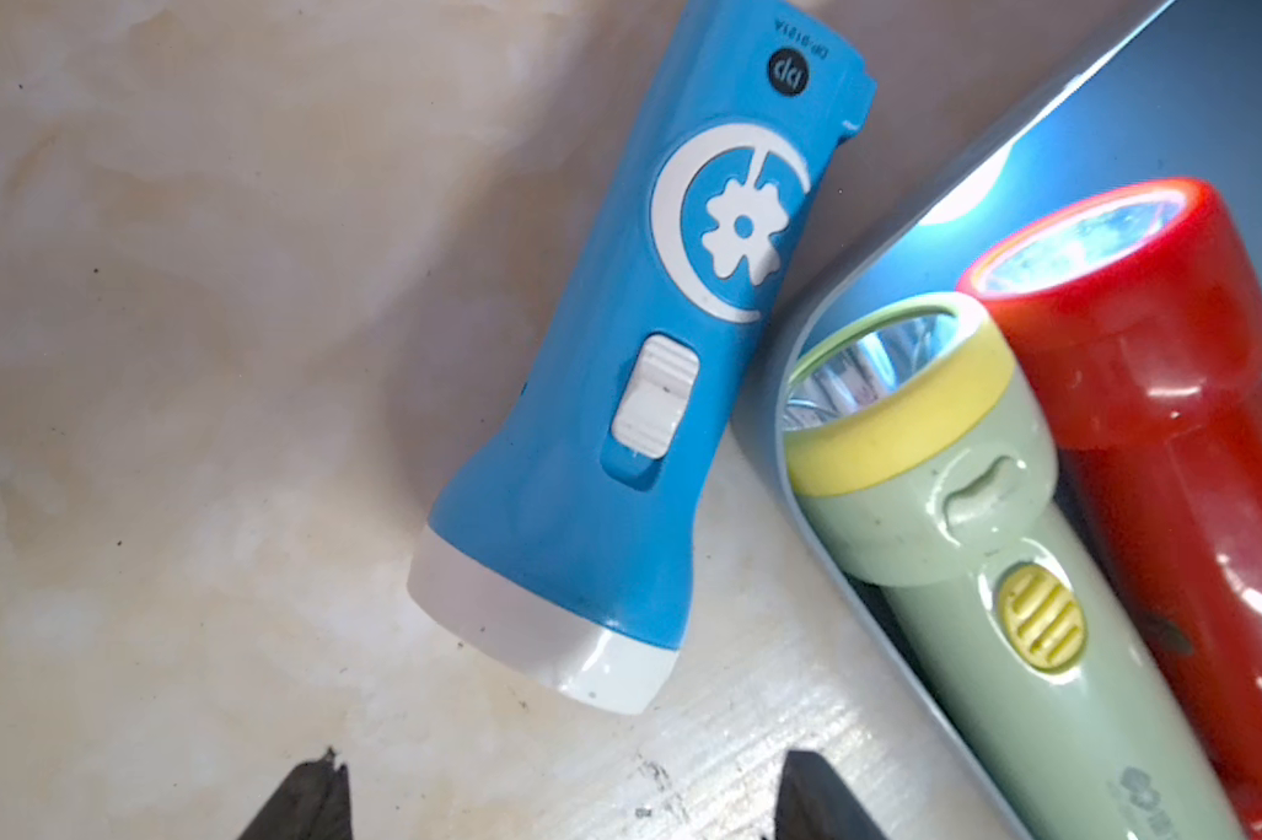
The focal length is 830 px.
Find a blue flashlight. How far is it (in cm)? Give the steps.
Location: (551, 567)
Edges: (513, 666), (830, 32)
Size in pixels = √((830 - 513)² + (666 - 32)²) = 709 px
Physical size ≈ 11.2 cm
Depth = focal length · physical size / size in pixels = 830 · 11.2 / 709 = 13.1 cm
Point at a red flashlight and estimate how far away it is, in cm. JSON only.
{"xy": [1123, 296], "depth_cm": 14.1}
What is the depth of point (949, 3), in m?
0.176
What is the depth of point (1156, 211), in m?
0.148
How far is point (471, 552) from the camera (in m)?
0.128
